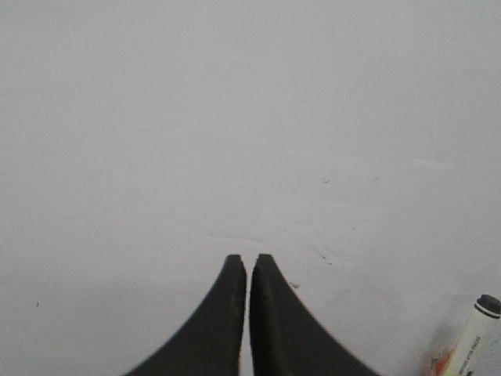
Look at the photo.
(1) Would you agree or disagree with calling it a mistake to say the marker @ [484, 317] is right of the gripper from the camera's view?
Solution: disagree
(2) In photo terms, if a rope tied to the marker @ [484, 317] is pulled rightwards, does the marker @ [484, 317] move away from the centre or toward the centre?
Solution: away from the centre
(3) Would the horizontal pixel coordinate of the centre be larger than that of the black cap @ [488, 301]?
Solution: no
